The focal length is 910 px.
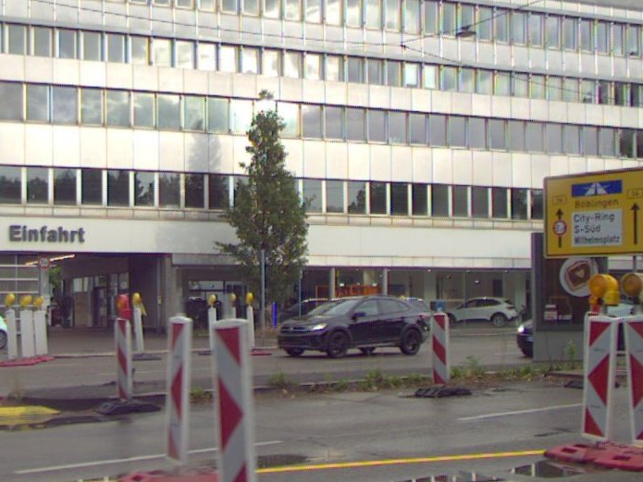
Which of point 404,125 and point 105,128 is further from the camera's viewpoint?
point 404,125

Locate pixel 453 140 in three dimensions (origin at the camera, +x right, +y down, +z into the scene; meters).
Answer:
(6.53, -4.99, 50.43)

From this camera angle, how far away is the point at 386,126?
49693mm

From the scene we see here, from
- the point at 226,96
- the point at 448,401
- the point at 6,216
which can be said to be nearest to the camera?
the point at 448,401

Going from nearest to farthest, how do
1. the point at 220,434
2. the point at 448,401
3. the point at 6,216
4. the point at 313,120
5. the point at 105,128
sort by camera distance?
the point at 220,434
the point at 448,401
the point at 6,216
the point at 105,128
the point at 313,120

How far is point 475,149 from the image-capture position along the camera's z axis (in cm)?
5062

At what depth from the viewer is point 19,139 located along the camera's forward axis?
3777 cm

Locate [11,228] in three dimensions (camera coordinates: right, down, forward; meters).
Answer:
(-13.07, -0.54, 37.16)

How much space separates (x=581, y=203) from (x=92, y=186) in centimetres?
3283

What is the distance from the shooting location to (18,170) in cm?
3783

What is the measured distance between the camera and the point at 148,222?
40.7 metres

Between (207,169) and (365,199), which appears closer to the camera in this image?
(207,169)

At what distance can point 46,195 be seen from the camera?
3841 cm

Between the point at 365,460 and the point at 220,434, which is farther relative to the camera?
the point at 365,460

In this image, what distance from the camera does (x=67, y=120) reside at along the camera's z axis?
38.9 meters

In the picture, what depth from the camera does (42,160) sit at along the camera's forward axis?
135 ft

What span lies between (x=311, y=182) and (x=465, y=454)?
135 feet

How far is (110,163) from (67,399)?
32675mm

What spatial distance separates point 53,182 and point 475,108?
22.5 meters

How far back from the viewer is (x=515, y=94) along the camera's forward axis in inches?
2057

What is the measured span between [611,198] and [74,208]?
26.1 metres

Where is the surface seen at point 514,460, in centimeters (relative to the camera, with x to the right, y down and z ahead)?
(170, 193, 886)

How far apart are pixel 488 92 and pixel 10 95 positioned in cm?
2503
